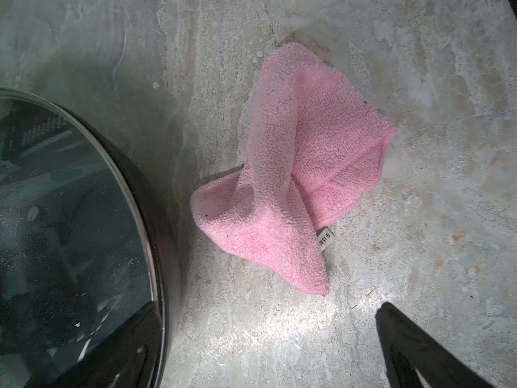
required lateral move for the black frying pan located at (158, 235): left
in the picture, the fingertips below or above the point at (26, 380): above
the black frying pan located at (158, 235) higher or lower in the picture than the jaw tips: higher
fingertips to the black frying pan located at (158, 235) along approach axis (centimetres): 7.4
